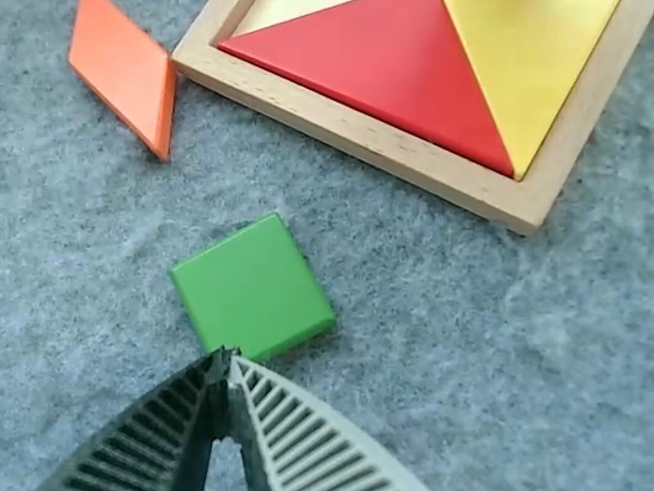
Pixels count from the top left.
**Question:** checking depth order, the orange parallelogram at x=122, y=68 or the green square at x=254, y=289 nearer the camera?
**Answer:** the green square

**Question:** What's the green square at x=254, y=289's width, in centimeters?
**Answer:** 3.6 cm

